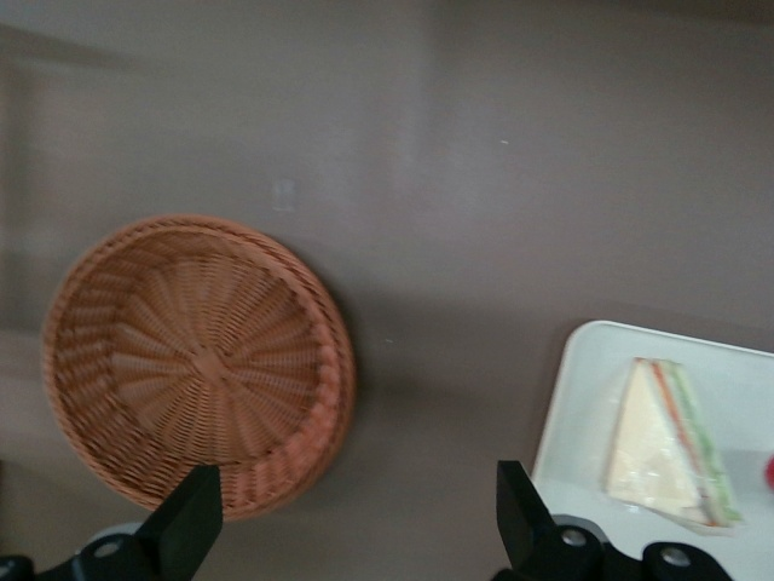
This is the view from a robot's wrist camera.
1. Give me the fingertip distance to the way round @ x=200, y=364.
36.1 centimeters
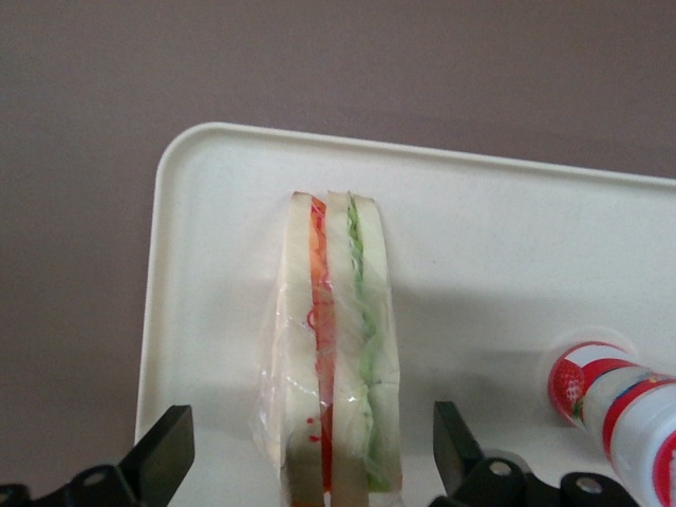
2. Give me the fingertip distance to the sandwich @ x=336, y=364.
2.3 centimeters
